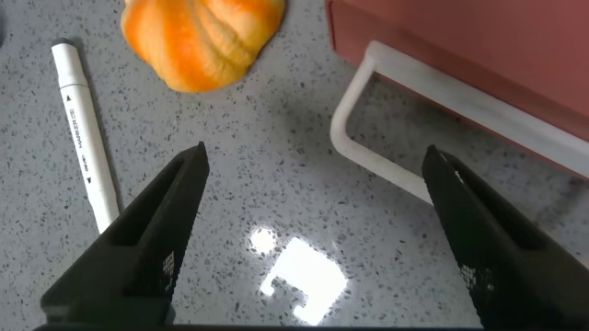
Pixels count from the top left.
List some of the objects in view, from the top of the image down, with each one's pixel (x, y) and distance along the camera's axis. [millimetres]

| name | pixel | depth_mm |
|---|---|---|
| orange pumpkin | [193, 45] | 165 |
| red box | [532, 56] | 107 |
| white marker pen | [75, 91] | 215 |

